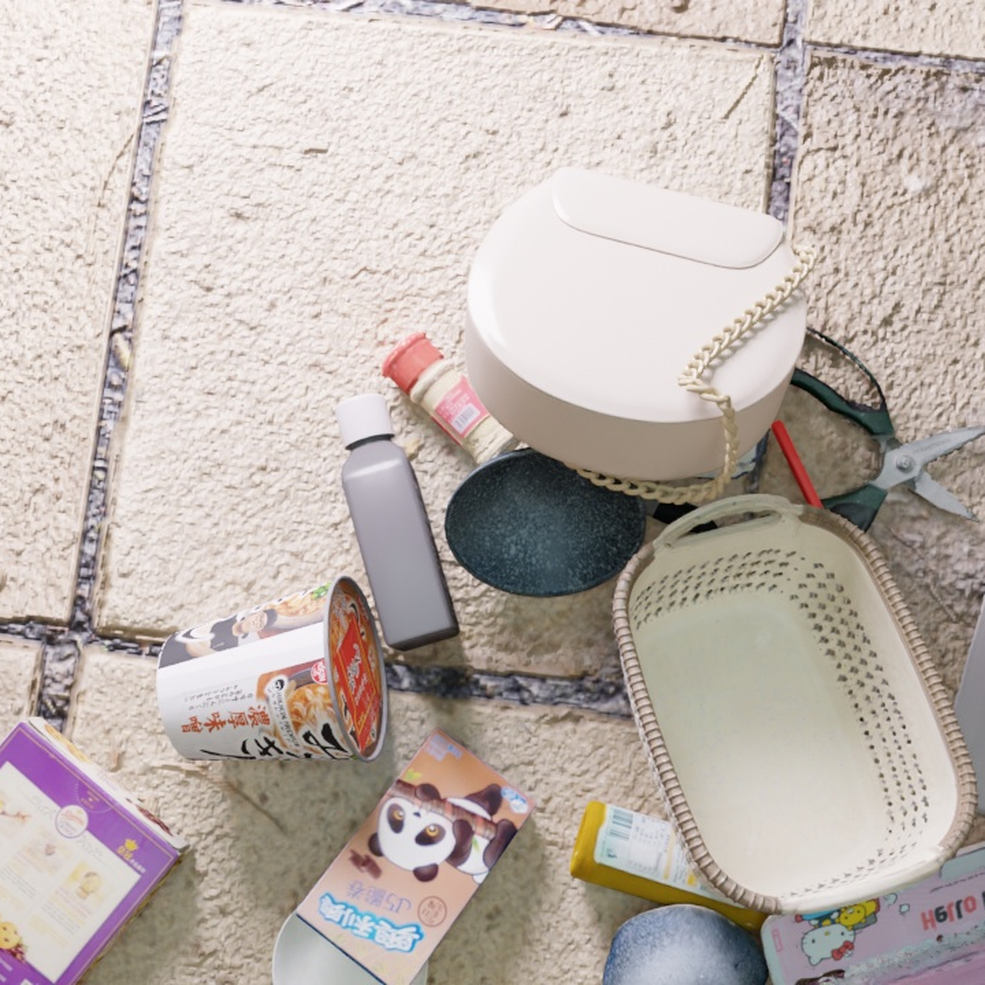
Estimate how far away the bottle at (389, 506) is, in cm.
85.9
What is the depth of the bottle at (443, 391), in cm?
89.0
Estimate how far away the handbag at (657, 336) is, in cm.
79.8
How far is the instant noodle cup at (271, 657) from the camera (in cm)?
83.2
